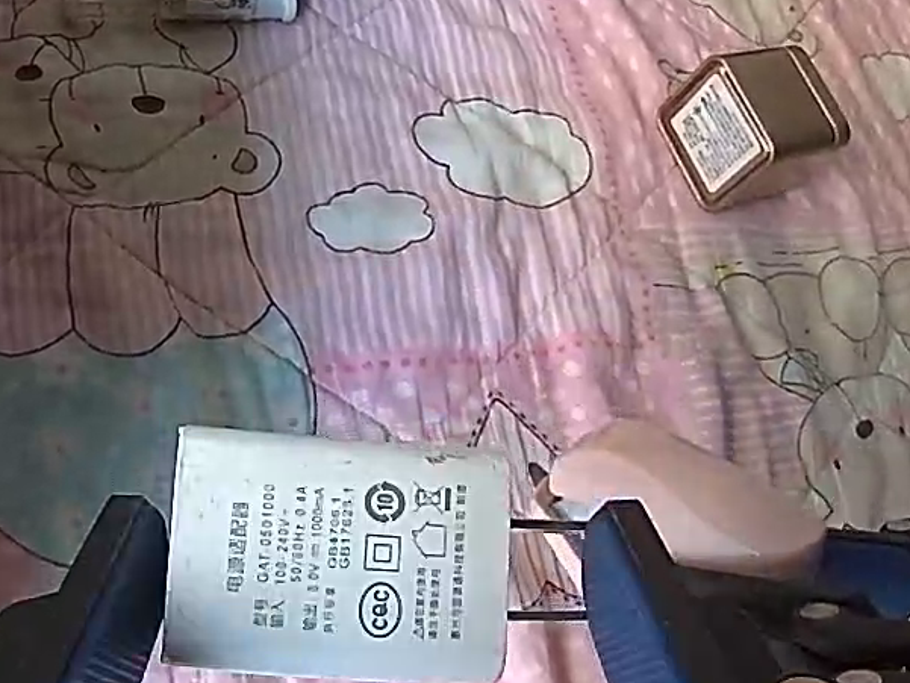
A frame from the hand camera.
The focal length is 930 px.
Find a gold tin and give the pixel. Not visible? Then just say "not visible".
(753, 127)
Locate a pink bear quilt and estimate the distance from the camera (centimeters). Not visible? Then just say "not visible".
(526, 309), 30.3 cm
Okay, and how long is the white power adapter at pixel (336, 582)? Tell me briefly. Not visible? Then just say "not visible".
That's around 4.1 cm.
